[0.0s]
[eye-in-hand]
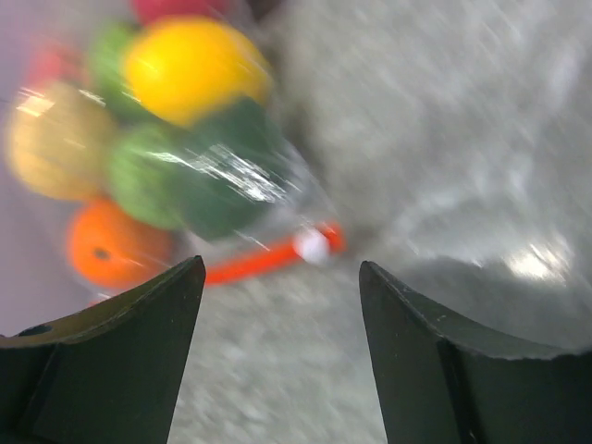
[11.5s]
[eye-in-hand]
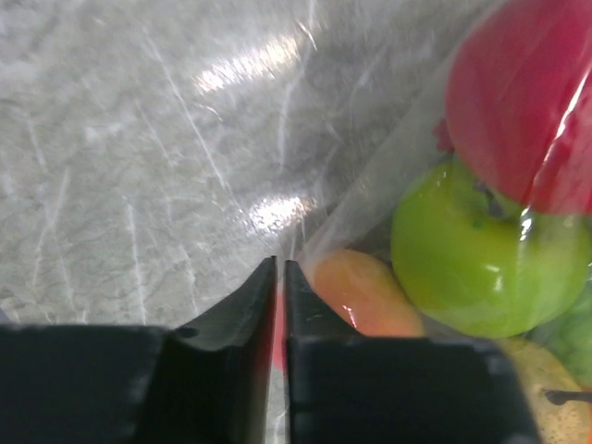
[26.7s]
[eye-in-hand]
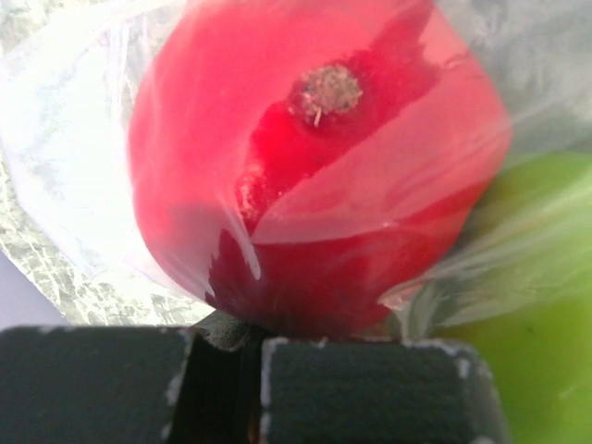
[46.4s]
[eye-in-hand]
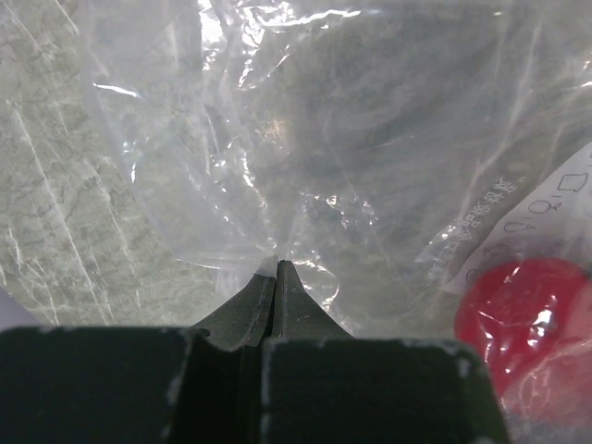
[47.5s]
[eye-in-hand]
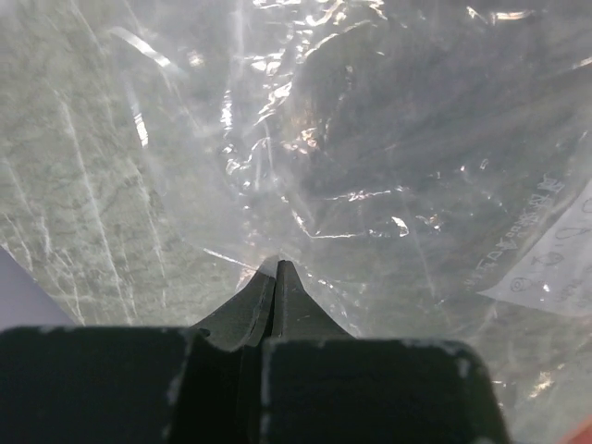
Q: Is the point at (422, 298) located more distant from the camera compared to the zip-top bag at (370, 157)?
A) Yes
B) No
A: A)
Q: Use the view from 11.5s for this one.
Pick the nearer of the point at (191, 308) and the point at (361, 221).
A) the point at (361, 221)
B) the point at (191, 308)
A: A)
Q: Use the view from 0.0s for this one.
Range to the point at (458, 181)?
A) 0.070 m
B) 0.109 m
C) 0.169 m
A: C)
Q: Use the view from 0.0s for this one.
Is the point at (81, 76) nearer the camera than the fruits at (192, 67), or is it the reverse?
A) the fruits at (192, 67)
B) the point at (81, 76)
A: A)
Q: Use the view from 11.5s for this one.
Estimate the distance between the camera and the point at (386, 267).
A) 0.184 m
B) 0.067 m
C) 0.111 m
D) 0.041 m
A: A)
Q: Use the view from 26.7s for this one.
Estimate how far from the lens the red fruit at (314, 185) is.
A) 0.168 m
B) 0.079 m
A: B)
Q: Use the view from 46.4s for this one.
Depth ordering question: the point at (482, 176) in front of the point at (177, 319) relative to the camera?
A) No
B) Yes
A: B)
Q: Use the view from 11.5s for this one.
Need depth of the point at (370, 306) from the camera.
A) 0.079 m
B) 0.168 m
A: B)
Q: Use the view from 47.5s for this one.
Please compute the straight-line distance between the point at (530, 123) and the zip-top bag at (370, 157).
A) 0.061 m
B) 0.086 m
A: A)
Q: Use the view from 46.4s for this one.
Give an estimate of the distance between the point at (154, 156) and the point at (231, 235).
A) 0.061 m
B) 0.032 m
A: A)
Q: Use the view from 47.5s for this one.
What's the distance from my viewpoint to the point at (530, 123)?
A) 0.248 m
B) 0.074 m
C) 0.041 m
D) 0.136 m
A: D)
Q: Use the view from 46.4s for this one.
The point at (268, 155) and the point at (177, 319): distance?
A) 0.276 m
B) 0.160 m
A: B)
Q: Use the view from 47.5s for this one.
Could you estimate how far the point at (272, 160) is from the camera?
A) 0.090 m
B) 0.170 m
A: B)
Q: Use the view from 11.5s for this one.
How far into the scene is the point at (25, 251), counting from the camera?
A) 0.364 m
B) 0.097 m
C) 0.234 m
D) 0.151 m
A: C)
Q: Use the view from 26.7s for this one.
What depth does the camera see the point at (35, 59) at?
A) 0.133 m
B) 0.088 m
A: A)
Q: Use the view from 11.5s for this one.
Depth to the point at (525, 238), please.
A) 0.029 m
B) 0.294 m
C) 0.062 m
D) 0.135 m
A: D)
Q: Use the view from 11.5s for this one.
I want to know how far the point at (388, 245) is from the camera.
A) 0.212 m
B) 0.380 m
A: A)
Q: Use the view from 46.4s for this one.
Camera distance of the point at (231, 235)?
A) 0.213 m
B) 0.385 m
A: A)
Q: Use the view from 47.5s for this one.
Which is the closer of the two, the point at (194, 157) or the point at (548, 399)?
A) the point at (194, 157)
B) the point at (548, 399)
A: A)
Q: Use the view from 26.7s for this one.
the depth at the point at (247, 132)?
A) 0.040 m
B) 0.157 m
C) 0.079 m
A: C)
